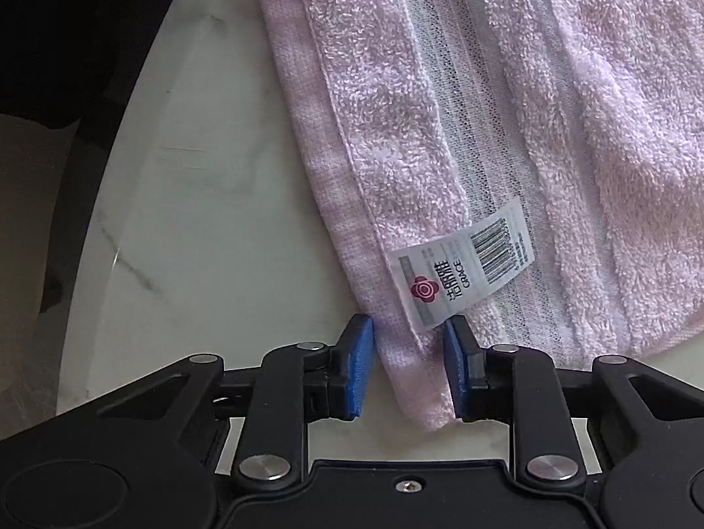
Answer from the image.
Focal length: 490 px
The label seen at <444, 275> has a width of 2.4 cm.
